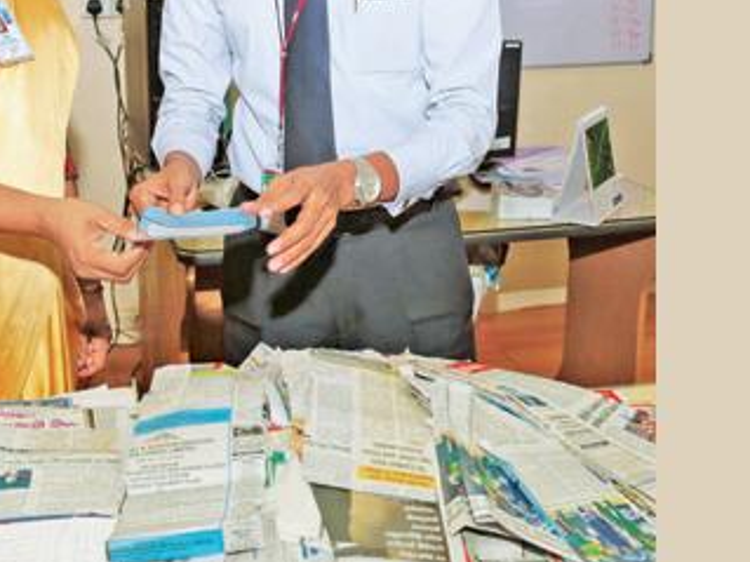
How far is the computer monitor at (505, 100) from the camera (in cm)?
319.1
